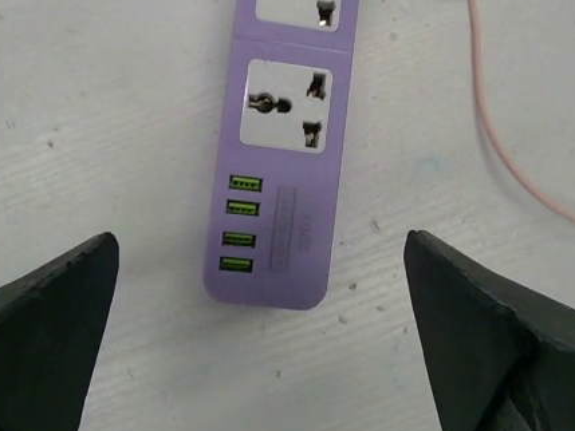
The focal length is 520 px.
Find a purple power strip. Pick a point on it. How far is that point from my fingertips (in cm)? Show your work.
Where the fingertips would meet: at (262, 240), depth ≈ 14.8 cm
Purple power strip: at (270, 249), depth ≈ 19.9 cm
Ahead = object depth − fingertip depth = 19.9 − 14.8 = 5.1 cm
Right of the fingertips ≈ 0.0 cm
Down from the fingertips ≈ 1.2 cm
Total distance = √(ahead² + right² + down²) = √(5.1² + 0.0² + 1.2²) = 5.2 cm
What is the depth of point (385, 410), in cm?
23.1
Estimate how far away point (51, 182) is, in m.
0.217
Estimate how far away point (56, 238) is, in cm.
21.6
